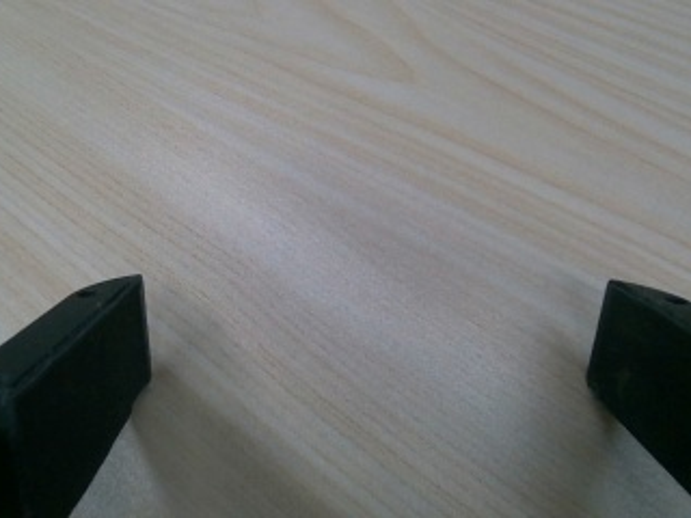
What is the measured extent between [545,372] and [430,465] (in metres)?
0.031

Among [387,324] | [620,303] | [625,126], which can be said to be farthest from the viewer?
[625,126]

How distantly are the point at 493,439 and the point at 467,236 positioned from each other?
4.6 centimetres

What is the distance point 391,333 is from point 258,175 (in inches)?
2.09

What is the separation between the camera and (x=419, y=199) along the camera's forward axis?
0.390 ft

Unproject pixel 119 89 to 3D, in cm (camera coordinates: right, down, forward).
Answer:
(-6.6, -5.0, 13.3)

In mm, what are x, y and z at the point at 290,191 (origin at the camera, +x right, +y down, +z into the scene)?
(-14, -17, 119)

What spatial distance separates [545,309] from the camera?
0.106 metres

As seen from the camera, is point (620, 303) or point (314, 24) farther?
point (314, 24)

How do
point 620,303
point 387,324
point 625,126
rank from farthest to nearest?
point 625,126 → point 387,324 → point 620,303

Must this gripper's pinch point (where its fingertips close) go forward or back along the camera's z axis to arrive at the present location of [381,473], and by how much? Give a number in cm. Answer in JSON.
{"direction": "back", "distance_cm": 2.3}

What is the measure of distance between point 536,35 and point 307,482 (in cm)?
14.5

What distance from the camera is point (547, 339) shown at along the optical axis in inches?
4.07

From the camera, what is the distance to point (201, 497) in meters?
0.086

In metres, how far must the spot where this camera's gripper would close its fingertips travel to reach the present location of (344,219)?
0.017

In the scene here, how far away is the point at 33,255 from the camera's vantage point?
0.108m

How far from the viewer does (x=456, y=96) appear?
13.6 centimetres

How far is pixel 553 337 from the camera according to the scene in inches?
4.08

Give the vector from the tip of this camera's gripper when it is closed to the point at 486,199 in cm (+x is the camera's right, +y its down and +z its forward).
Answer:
(3.2, -2.1, 0.7)

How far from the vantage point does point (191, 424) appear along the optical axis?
0.092 metres

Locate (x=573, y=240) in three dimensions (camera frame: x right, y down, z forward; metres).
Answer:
(0.054, -0.004, 0.115)

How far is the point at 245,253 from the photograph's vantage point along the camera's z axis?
11.0cm

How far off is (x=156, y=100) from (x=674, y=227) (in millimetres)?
140

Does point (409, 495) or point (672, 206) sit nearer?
point (409, 495)

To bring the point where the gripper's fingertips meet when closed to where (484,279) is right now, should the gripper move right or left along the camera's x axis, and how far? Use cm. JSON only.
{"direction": "right", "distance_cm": 2.9}

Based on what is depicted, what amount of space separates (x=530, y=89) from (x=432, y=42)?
0.033 meters

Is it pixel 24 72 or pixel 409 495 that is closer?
pixel 409 495
